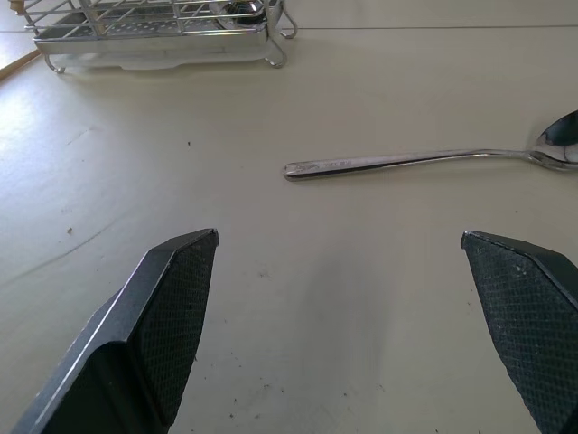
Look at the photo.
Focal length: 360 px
Input: Point to the spoon.
Output: [425, 161]
Input: How far off is the point at [294, 53] from whoever took this picture, in cm? Roughly is fine. Spell it out.
Output: Twenty-nine centimetres
Input: The point at [139, 400]: less than 3 centimetres from camera? True or false?
Output: False
